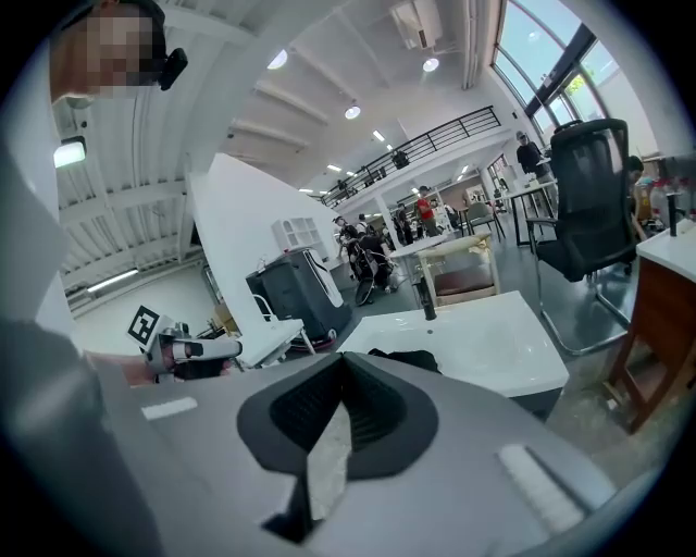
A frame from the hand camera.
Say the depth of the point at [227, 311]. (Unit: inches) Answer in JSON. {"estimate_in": 84.9}
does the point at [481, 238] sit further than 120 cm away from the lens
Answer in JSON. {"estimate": false}
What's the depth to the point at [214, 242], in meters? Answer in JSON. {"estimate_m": 1.551}
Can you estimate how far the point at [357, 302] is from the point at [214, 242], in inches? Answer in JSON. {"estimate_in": 81.7}
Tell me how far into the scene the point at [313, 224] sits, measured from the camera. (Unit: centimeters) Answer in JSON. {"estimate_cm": 375.9}
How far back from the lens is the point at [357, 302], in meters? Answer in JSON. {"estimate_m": 2.525}
